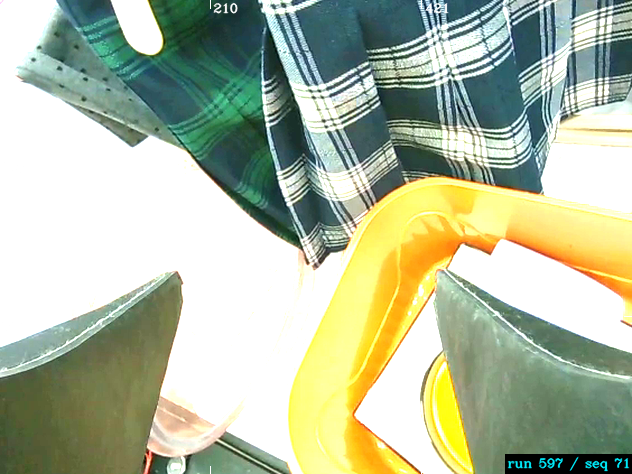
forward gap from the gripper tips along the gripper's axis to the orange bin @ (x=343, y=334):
10.5 cm
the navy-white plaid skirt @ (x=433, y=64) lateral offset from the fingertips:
Right 7.5 cm
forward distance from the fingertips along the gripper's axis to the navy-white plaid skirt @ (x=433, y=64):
17.0 cm
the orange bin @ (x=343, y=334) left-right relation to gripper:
Right
